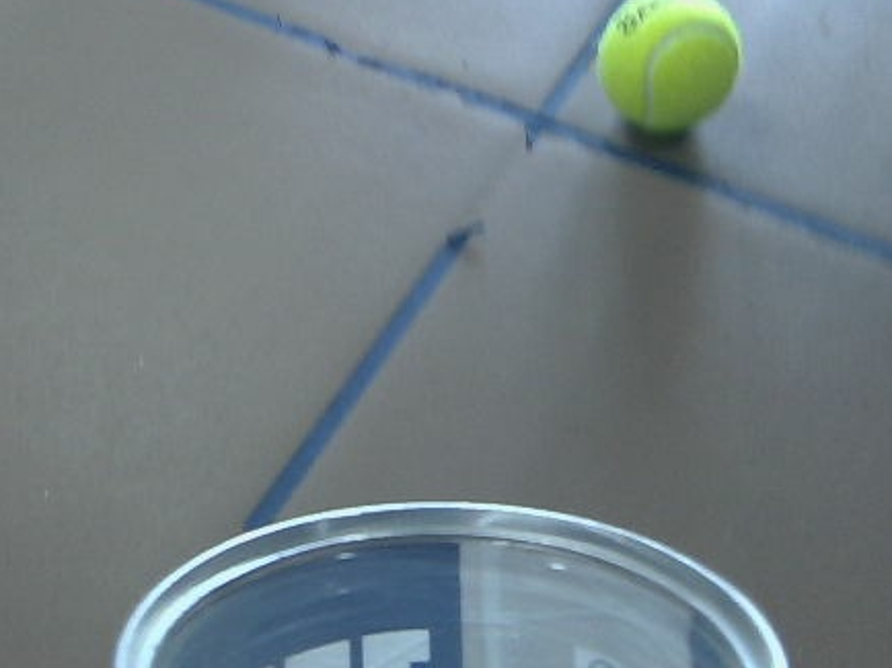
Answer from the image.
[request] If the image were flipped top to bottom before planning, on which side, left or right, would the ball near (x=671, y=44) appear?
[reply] Right.
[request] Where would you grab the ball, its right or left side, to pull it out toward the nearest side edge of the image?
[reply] Right.
